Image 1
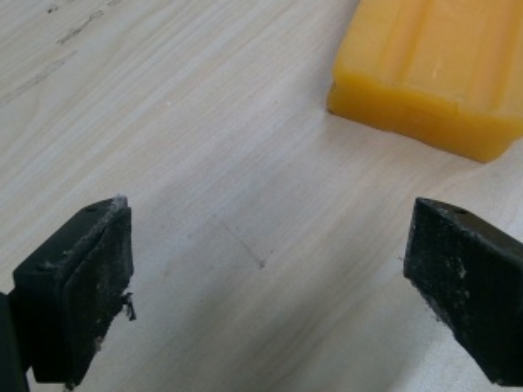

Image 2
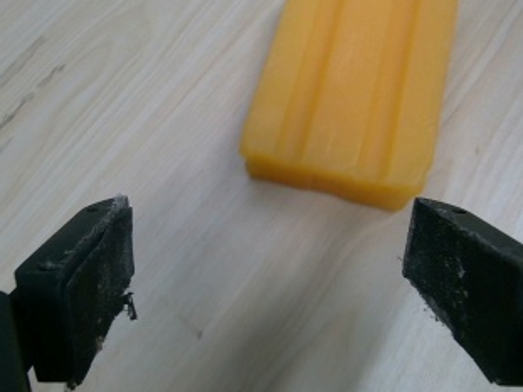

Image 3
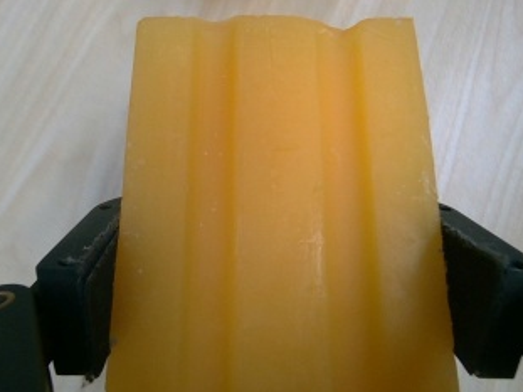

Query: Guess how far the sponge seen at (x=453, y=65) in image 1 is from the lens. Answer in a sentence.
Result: Looking through the camera, the sponge seen at (x=453, y=65) in image 1 is about 12.9 cm away.
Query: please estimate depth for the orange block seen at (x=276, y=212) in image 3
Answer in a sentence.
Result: The z-distance from the camera to the orange block seen at (x=276, y=212) in image 3 is 7.6 cm.
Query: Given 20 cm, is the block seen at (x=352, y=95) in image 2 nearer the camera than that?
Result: yes
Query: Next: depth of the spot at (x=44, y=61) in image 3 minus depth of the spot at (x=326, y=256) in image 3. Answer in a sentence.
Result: Relative to the camera, the spot at (x=44, y=61) in image 3 is deeper than the spot at (x=326, y=256) in image 3 by 9.6 cm.
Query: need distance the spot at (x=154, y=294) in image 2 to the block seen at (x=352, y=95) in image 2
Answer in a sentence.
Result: Measured in 3D, the distance from the spot at (x=154, y=294) in image 2 to the block seen at (x=352, y=95) in image 2 is 11.5 cm.
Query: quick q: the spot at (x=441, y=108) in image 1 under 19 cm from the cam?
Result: yes
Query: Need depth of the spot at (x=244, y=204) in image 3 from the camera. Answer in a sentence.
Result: In camera coordinates, the spot at (x=244, y=204) in image 3 has a depth of 7.6 cm.
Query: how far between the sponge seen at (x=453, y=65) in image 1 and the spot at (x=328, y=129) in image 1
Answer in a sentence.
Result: The sponge seen at (x=453, y=65) in image 1 and the spot at (x=328, y=129) in image 1 are 4.9 cm apart.
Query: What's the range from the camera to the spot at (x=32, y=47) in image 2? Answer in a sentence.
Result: The spot at (x=32, y=47) in image 2 lies at roughly 20.2 cm from the camera.
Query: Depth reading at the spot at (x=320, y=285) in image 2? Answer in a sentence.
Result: The camera is separated from the spot at (x=320, y=285) in image 2 by 15.0 cm.
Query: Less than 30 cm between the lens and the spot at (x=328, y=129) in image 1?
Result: yes
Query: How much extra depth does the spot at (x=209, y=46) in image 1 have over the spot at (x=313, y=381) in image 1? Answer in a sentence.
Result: The front-to-back separation from the spot at (x=313, y=381) in image 1 back to the spot at (x=209, y=46) in image 1 is 5.3 cm.
